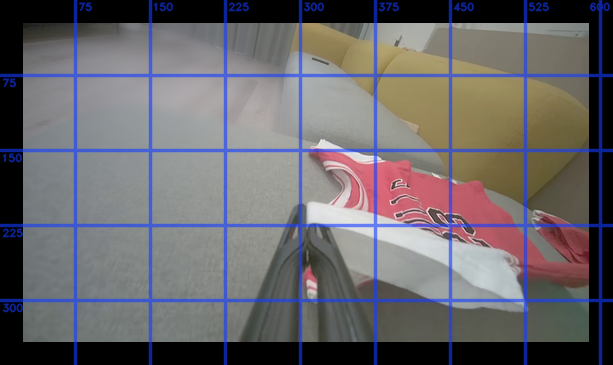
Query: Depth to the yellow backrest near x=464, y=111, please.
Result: 31.0 inches
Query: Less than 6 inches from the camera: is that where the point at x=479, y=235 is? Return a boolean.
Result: False
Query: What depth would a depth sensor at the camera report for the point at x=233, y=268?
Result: 6.9 inches
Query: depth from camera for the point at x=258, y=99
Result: 68.5 inches
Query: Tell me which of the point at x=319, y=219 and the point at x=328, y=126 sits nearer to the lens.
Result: The point at x=319, y=219
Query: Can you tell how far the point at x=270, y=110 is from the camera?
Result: 63.9 inches
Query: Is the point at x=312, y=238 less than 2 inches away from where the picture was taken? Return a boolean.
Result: False
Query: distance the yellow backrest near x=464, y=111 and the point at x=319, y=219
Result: 37.8 inches
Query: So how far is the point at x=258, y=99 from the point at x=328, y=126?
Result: 51.2 inches
